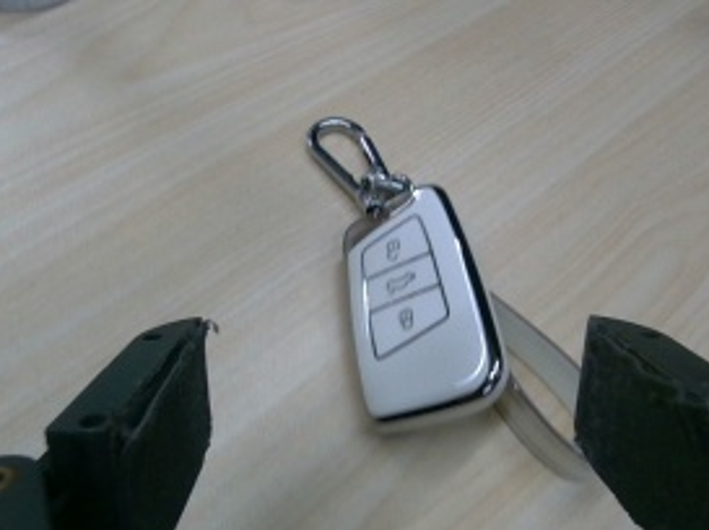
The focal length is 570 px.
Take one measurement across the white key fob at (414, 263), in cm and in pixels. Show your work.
Real size ≈ 3.5 cm
Edges: (349, 278), (468, 252)
Size in pixels = sqrt((468 - 349)^2 + (278 - 252)^2) = 122 px
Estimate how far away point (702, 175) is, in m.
0.221
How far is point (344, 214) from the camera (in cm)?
19.1
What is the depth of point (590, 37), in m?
0.253
